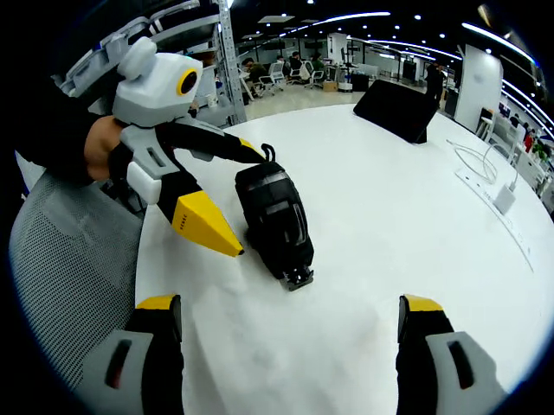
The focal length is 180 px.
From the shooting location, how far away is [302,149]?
33.0 cm

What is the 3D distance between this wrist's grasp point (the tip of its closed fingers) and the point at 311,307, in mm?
35

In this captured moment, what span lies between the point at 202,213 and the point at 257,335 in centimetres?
11.5

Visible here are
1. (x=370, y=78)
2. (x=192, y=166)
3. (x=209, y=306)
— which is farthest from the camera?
(x=370, y=78)

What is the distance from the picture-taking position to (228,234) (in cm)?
9.4

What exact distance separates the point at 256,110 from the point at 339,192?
350.5cm

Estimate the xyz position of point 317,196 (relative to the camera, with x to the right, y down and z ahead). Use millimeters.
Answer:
(43, -21, 239)

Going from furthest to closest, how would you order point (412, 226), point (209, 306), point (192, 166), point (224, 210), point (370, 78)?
point (370, 78), point (192, 166), point (224, 210), point (412, 226), point (209, 306)

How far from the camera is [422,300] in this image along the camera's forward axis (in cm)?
7.8

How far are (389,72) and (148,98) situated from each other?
6604 mm

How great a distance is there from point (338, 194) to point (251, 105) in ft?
12.981

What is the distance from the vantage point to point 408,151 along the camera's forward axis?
0.307 meters

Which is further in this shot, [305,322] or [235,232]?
[235,232]

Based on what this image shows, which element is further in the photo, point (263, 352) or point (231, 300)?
point (231, 300)

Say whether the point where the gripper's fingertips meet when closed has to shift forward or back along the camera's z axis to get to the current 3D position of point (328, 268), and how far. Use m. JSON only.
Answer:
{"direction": "forward", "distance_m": 0.044}

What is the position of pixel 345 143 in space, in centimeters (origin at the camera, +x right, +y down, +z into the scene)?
(12.3, -13.7, 33.5)

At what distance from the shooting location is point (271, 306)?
0.491 feet

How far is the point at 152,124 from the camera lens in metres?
0.108

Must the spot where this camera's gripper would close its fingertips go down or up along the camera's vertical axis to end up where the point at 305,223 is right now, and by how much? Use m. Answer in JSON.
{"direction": "up", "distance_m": 0.053}

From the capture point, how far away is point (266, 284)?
6.48 inches

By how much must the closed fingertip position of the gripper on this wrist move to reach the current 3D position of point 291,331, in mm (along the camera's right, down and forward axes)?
(2, 39, 7)

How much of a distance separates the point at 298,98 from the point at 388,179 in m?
4.057

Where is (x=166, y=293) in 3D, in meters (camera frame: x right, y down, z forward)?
(-0.132, 0.091, 0.161)

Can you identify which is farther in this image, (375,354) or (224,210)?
(224,210)

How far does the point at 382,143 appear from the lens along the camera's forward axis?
33.3cm

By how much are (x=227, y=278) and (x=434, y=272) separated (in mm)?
224

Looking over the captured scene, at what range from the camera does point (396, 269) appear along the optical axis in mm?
156
